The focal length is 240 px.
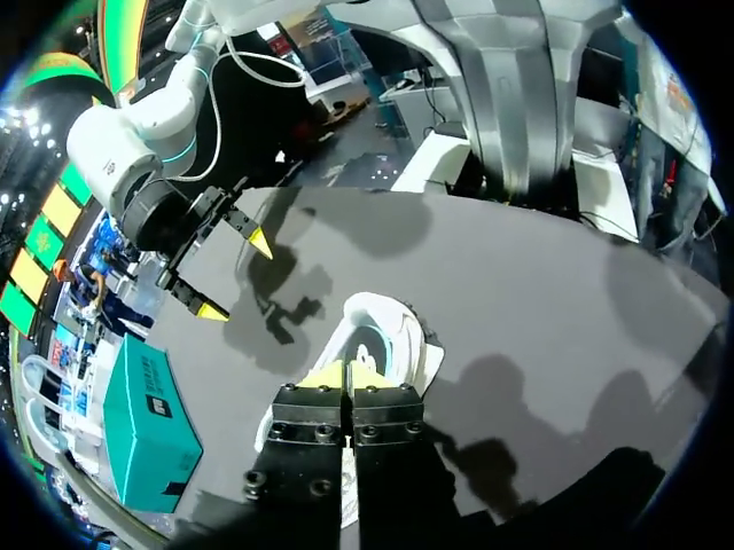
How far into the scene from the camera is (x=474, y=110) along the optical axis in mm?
471

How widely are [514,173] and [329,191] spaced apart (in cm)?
48.0

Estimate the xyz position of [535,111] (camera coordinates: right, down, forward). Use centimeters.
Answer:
(39.4, -35.7, 33.6)

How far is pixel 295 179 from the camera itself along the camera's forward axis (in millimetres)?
2512

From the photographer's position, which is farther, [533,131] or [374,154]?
[374,154]

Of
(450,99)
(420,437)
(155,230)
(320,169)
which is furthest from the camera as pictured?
(320,169)

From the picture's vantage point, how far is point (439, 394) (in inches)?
8.69

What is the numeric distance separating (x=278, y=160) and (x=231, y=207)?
2993 mm

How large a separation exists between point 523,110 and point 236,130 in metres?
2.295

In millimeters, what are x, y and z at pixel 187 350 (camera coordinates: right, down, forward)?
(-413, 189, 466)

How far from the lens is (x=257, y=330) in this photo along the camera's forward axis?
391mm

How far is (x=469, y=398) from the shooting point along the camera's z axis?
0.205m

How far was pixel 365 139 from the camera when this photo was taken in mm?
2340

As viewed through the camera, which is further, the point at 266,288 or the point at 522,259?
the point at 266,288

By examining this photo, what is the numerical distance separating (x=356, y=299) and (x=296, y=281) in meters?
0.247

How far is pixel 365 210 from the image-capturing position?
435mm

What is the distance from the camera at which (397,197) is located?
1.367 ft

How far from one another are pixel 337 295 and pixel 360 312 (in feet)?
0.550

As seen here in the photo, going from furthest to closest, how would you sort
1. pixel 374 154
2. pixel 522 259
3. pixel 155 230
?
pixel 374 154 → pixel 522 259 → pixel 155 230

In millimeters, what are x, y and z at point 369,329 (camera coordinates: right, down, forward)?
(11, 48, 203)

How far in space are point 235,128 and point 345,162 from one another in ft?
3.746

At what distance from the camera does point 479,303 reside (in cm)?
25.5

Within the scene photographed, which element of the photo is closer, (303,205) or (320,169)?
(303,205)
